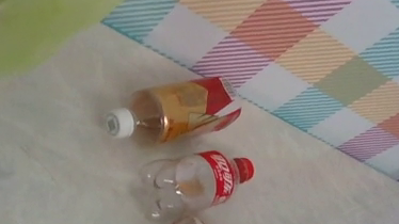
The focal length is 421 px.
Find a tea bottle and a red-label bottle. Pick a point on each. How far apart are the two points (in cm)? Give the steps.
Tea bottle: at (174, 111), depth: about 45.5 cm
Red-label bottle: at (200, 184), depth: about 44.1 cm
Gap in the image plane: about 8.0 cm
Depth gap = 45.5 - 44.1 = 1.4 cm
Distance = sqrt(gap in the image plane^2 + depth gap^2) = sqrt(8.0^2 + 1.4^2) = 8.1 cm
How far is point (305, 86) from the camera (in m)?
0.668
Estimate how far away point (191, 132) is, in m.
0.491
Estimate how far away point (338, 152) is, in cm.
76.6
